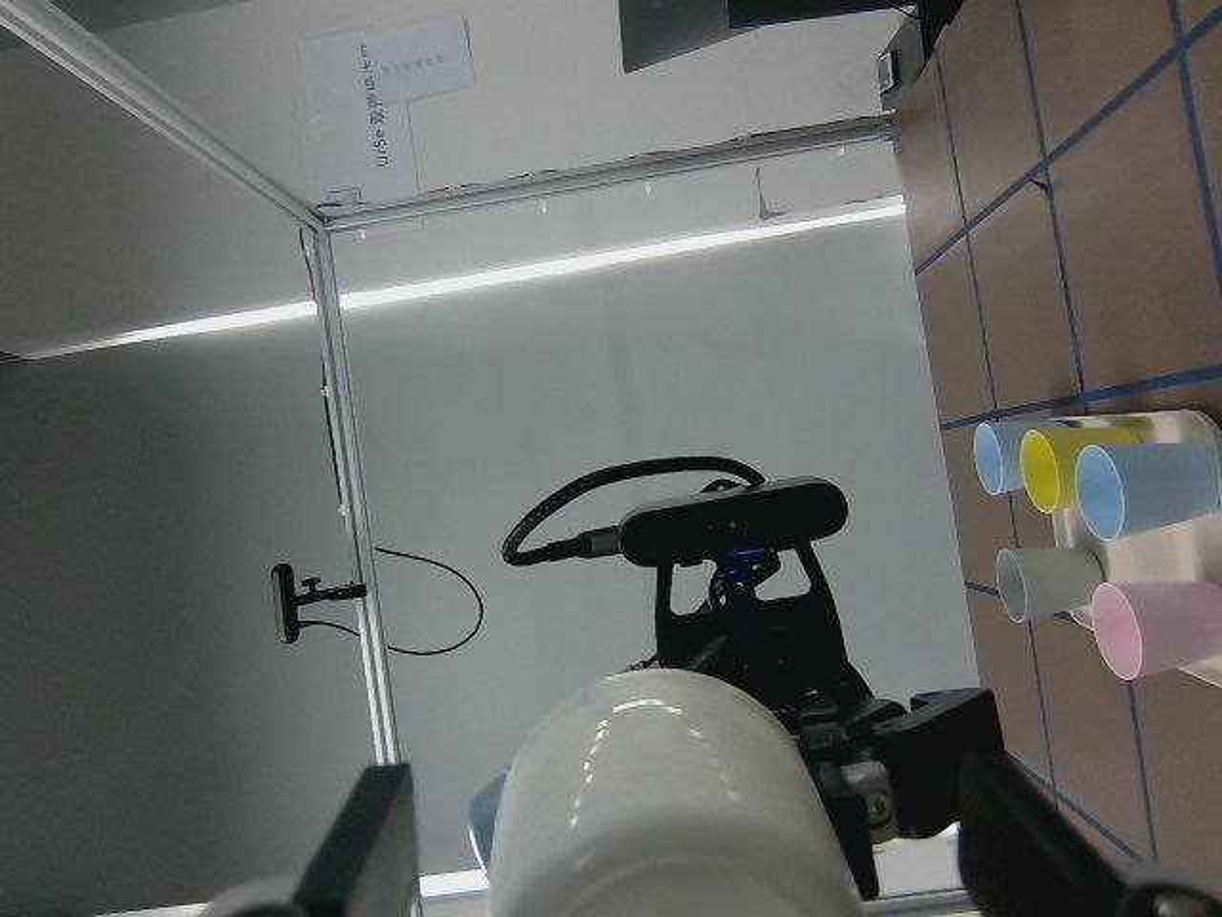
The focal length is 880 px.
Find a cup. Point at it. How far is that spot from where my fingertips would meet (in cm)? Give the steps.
Where the fingertips would meet: at (681, 785), depth ≈ 16.0 cm
Cup: at (1152, 625), depth ≈ 66.8 cm
Ahead = object depth - fingertip depth = 66.8 - 16.0 = 50.8 cm
Right of the fingertips ≈ 39.2 cm
Down from the fingertips ≈ 7.1 cm
Distance = √(ahead² + right² + down²) = √(50.8² + 39.2² + 7.1²) = 64.6 cm
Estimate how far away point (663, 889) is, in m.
0.131
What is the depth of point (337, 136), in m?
2.534
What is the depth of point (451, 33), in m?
2.505
